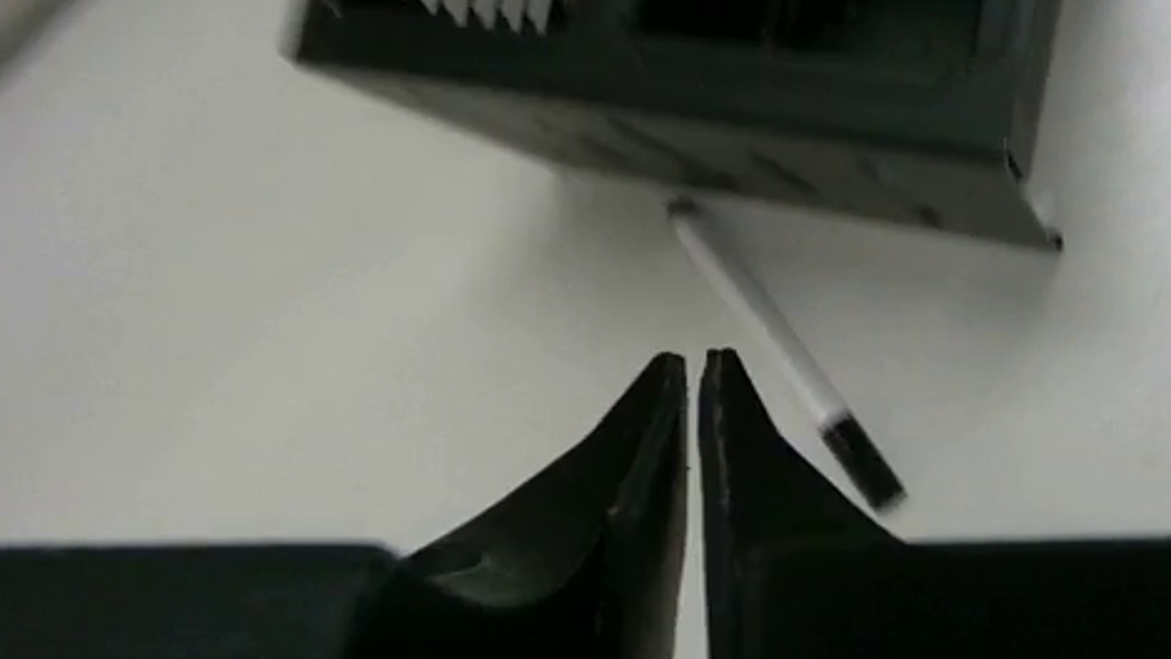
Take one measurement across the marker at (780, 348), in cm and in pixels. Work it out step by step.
Actual size ≈ 13.2 cm
Opposite edges: (675, 203), (893, 502)
Size in the image = √((893 - 675)² + (502 - 203)²) = 370 px
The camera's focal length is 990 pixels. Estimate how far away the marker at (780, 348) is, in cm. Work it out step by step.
Distance from the camera = focal length · actual size / size in the image = 990 · 13.2 / 370 = 35.3 cm
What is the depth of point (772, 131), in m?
0.22
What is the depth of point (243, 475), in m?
0.44
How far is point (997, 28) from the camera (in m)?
0.20
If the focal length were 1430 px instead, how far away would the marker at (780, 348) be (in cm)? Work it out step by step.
Distance from the camera = focal length · actual size / size in the image = 1430 · 13.2 / 370 = 51.0 cm
